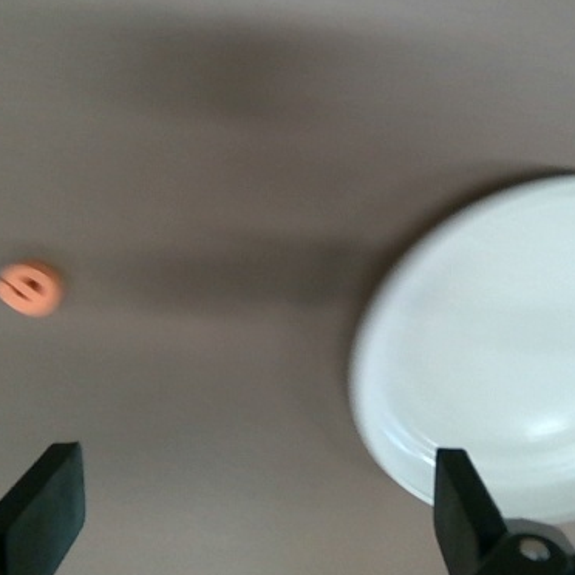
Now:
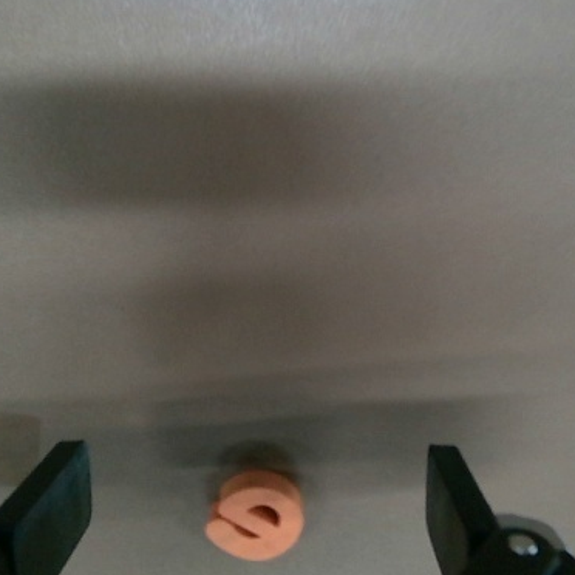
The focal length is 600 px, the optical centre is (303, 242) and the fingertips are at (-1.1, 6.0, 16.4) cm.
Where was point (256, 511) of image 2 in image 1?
[27, 282]
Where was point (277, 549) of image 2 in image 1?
[38, 308]
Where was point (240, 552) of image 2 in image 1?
[14, 305]
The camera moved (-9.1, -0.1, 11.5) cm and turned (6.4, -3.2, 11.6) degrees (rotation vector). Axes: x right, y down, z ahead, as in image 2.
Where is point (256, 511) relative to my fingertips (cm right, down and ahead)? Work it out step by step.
Same point in image 1: (27, 282)
Lens distortion: small
With the camera's turn undone = (27, 282) rotated by (-6.4, 3.2, -11.6) degrees = (82, 399)
Disparity in x = 82 - 256 = -174 px
Pixels from centre = 82 - 303 = -221 px
Depth = (focal length * move right - pixels from centre * move ahead) / disparity = (600 * (-9.1) - (-221) * 11.5) / (-174) = (-5460 - (-2541.5)) / (-174) = -2918.5 / (-174) = 16.8 cm
Right of the camera = (x - centre x) * depth / focal length = (256 - 303) * 16.8 / 600 = -1.3 cm
Down from the camera = (y - centre y) * depth / focal length = (511 - 242) * 16.8 / 600 = 7.5 cm
Offset = (right, down, depth) - fingertips = (-1.3, 7.5, 16.8) - (-1.1, 6.0, 16.4) = (-0.2, 1.5, 0.4) cm
Between the fingers? maybe
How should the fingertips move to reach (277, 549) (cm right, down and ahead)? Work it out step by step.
Same point in image 1: (38, 308)
Lens distortion: small
With the camera's turn undone = (38, 308) rotated by (-6.4, 3.2, -11.6) degrees = (97, 423)
Disparity in x = 97 - 277 = -180 px
Pixels from centre = 97 - 303 = -206 px
Depth = (focal length * move right - pixels from centre * move ahead) / disparity = (600 * (-9.1) - (-206) * 11.5) / (-180) = (-5460 - (-2369)) / (-180) = -3091 / (-180) = 17.2 cm
Right of the camera = (x - centre x) * depth / focal length = (277 - 303) * 17.2 / 600 = -0.7 cm
Down from the camera = (y - centre y) * depth / focal length = (549 - 242) * 17.2 / 600 = 8.8 cm
Offset = (right, down, depth) - fingertips = (-0.7, 8.8, 17.2) - (-1.1, 6.0, 16.4) = (0.4, 2.8, 0.8) cm
Between the fingers? no
